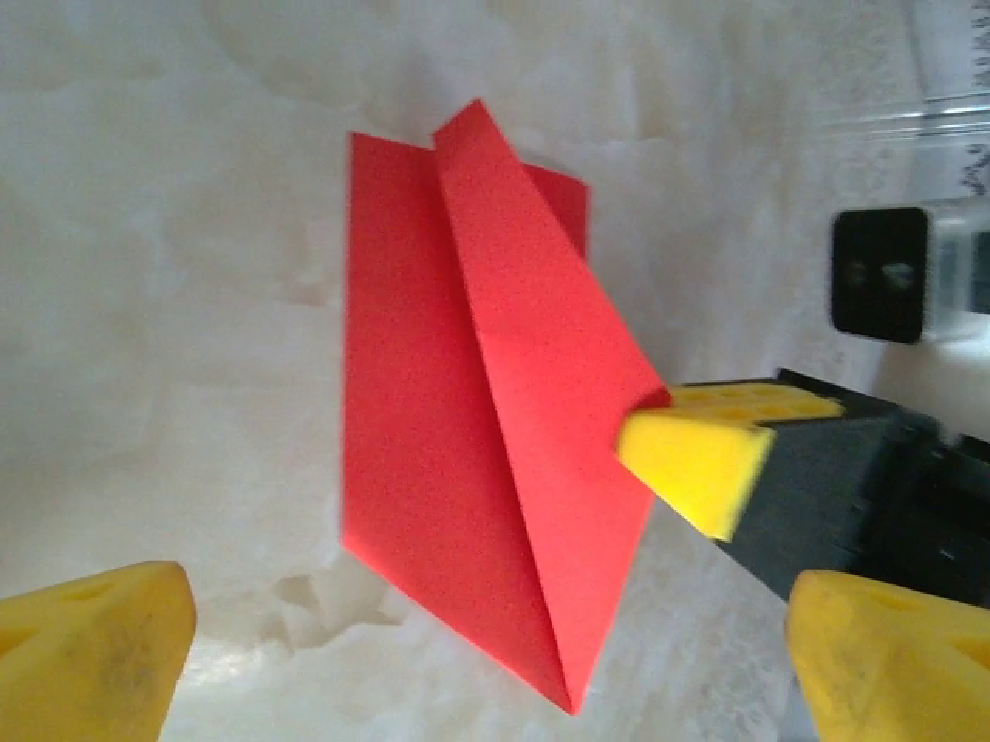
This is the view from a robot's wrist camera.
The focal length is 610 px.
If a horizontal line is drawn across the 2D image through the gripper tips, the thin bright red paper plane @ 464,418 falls above it.
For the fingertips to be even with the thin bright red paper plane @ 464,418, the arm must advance 0.084 metres.
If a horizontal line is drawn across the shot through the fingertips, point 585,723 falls below it.
